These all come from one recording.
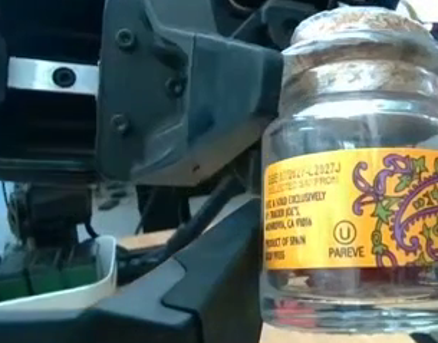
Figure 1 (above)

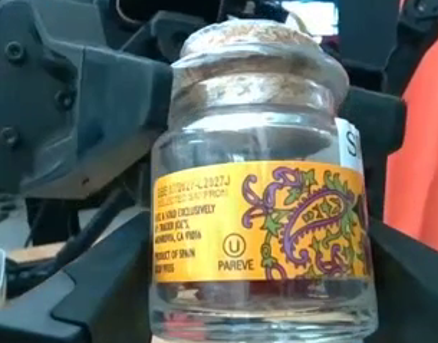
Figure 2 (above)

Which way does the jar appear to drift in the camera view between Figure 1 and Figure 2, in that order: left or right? left
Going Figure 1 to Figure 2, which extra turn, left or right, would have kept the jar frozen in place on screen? left
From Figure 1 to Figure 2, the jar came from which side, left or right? right
